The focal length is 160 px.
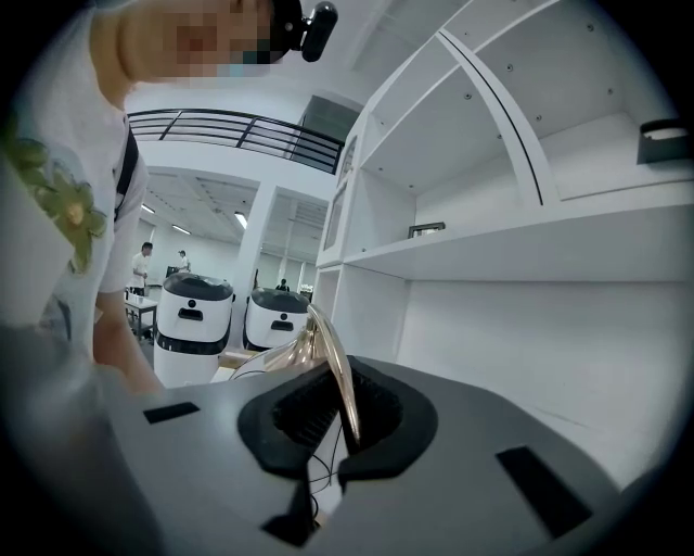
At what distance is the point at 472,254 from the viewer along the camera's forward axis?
0.582 ft

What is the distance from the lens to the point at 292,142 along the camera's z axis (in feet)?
7.134

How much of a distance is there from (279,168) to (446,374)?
2.581 meters

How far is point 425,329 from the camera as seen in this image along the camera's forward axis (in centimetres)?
43.5

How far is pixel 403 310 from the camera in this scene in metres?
0.522

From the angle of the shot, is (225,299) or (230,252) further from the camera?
(230,252)

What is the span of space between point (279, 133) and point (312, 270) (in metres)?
4.569

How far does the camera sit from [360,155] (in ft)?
1.557

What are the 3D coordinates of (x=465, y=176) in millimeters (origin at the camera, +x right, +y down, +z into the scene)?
(339, -282, 363)

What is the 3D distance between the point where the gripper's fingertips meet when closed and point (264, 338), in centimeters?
123.8

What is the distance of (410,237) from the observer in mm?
503

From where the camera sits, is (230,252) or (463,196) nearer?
(463,196)

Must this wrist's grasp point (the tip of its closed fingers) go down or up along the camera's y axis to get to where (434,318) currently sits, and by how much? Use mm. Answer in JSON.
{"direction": "down", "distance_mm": 66}

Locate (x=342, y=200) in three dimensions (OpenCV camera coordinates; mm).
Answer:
(-16, -284, 586)

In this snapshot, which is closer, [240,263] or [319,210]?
[240,263]

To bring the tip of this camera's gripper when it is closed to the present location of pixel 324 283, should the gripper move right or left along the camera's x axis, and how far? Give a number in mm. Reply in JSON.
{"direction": "left", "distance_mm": 85}

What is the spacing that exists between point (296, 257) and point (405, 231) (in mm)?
5353

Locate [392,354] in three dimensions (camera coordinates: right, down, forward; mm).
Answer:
(152, 263, 506)

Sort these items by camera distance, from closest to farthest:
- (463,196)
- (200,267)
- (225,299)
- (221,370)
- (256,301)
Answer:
1. (463,196)
2. (221,370)
3. (225,299)
4. (256,301)
5. (200,267)

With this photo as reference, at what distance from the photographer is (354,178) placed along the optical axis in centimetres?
46.5

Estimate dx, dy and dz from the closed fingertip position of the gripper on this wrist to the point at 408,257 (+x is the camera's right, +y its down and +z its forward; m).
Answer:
(0.110, -0.083, 0.156)

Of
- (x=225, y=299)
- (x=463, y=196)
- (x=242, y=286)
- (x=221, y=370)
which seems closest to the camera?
(x=463, y=196)

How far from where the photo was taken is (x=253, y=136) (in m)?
1.916

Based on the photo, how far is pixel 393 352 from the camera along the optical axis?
0.508m

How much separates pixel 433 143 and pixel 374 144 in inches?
9.97

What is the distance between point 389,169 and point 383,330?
1.660 ft

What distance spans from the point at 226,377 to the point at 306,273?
563.8cm
